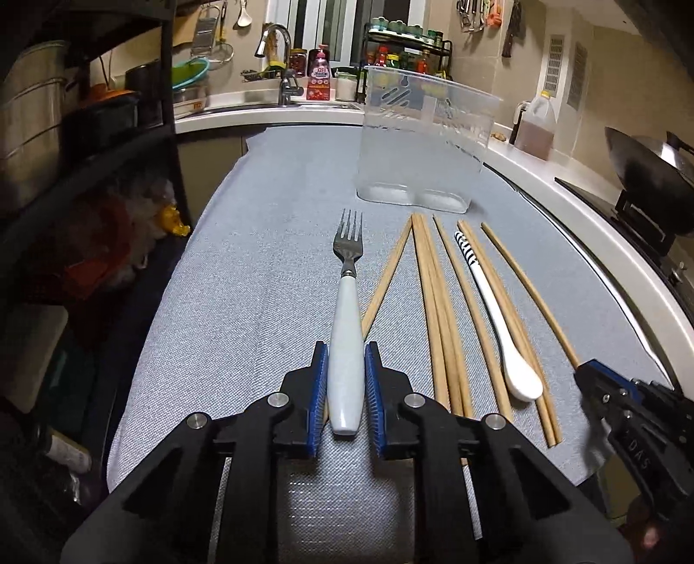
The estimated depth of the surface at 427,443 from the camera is 60 mm.
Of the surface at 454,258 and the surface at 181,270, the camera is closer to the surface at 181,270.
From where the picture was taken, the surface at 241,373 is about 127 mm away.
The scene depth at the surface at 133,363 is 439 mm.
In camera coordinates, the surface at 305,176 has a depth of 342 mm.
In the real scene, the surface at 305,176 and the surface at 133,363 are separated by 551 mm, point to point.
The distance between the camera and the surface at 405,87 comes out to 210 mm.
